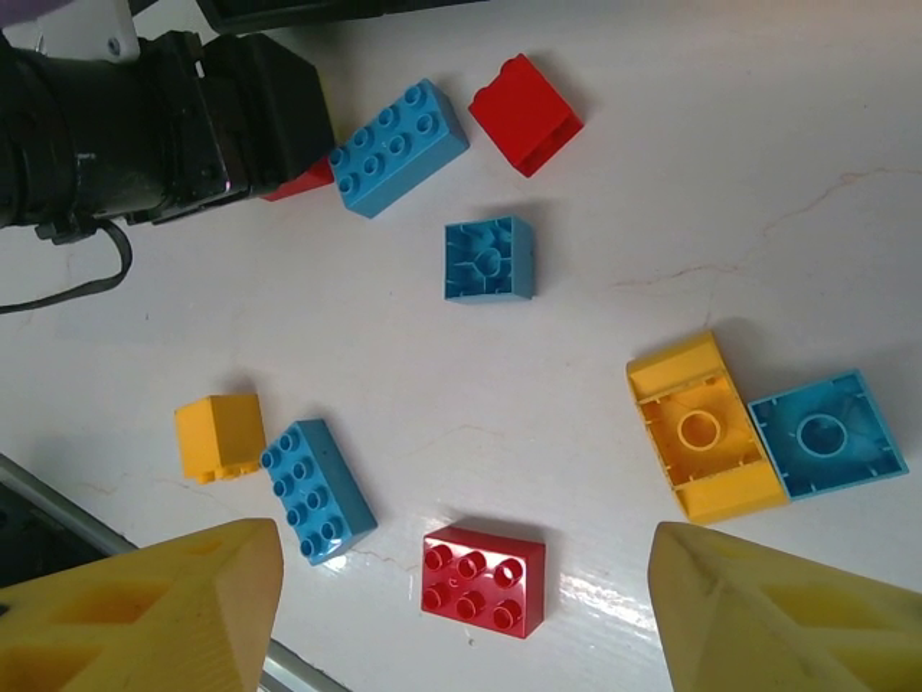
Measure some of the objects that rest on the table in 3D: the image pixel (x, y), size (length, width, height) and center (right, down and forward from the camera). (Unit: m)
red toy brick: [468, 577], [0.049, 0.034, 0.023], [0.010, 0.094, 0.231] m
red toy brick: [526, 118], [0.041, 0.031, 0.015], [0.028, -0.095, 0.238] m
blue toy brick: [491, 260], [0.034, 0.033, 0.023], [0.014, -0.034, 0.238] m

